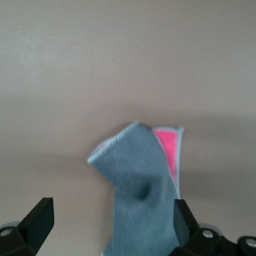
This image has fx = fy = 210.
> How far off is the towel near <141, 186> from pixel <162, 15> (cm)? No need to be exact.
The 3D distance between pixel <162, 15> and the towel near <141, 186> comes to 21 cm.
> I'd like to know the distance between pixel <67, 199> and pixel <231, 92>. (Unit: cm) No need to be exact.
A straight line from pixel <67, 199> to pixel <231, 92> would be 26 cm long.
> Tell me the distance from the viewpoint to pixel <67, 199>. (Unit: cm) No need to be exact.
The distance from the camera to pixel <67, 199> is 29 cm.
> Judge whether the towel near <141, 186> lies more than 50 cm away from the camera. True or false?
False
